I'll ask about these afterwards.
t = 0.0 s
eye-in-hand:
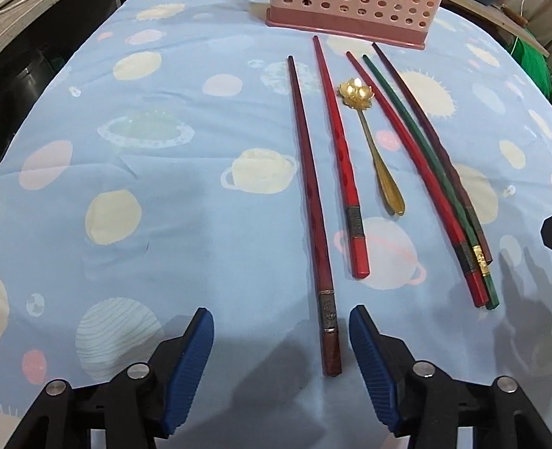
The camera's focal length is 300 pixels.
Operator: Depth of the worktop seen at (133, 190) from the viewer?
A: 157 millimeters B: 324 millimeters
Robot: A
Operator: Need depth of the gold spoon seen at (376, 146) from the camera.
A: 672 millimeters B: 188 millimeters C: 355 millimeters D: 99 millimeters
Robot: B
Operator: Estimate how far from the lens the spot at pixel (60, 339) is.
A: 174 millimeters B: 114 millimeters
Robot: B
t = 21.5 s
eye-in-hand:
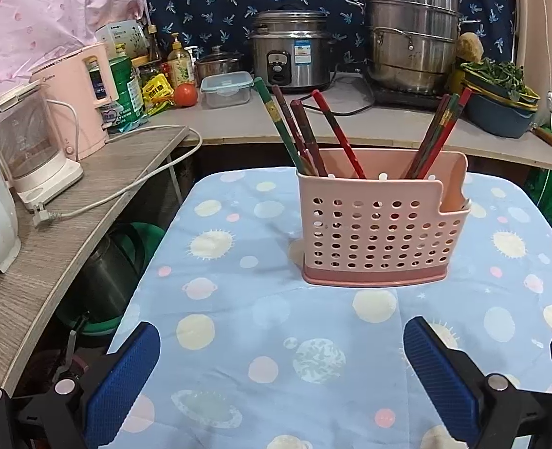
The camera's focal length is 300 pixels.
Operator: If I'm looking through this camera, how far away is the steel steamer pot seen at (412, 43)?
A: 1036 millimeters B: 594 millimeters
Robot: B
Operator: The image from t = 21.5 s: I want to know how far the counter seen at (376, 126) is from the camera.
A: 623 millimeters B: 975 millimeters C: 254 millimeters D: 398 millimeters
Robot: A
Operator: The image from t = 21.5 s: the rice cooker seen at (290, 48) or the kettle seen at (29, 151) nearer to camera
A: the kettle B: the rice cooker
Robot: A
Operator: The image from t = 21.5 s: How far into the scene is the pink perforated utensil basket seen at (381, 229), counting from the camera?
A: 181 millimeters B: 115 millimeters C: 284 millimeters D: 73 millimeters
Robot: C
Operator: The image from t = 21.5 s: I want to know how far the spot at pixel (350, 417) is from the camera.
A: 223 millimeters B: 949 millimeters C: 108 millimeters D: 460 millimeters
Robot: A
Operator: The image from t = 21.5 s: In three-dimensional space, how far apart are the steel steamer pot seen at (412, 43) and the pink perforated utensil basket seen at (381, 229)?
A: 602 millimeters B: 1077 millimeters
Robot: A
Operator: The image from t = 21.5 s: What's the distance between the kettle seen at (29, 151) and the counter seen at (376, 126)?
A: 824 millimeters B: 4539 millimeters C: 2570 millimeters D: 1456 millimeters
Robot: A
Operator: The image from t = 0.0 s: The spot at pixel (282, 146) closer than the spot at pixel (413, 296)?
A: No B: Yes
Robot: A
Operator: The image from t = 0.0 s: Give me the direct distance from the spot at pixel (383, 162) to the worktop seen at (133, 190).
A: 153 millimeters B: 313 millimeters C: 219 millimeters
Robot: A
